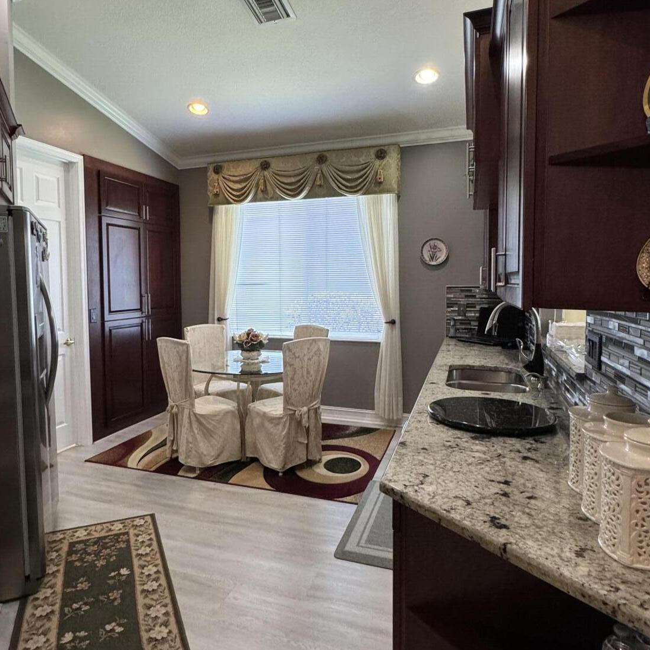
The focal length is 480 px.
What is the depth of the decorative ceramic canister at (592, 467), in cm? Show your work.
Edges: (637, 412), (585, 516)
True size ~ 25.1 cm
Size in the image = sqrt((637 - 585)**2 + (516 - 412)**2) = 116 px
Distance from the camera = focal length * true size / size in the image = 480 * 25.1 / 116 = 103.9 cm
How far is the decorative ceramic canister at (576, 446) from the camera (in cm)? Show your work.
Edges: (625, 397), (569, 486)
True size ~ 25.6 cm
Size in the image = sqrt((625 - 569)**2 + (486 - 397)**2) = 105 px
Distance from the camera = focal length * true size / size in the image = 480 * 25.6 / 105 = 117.0 cm
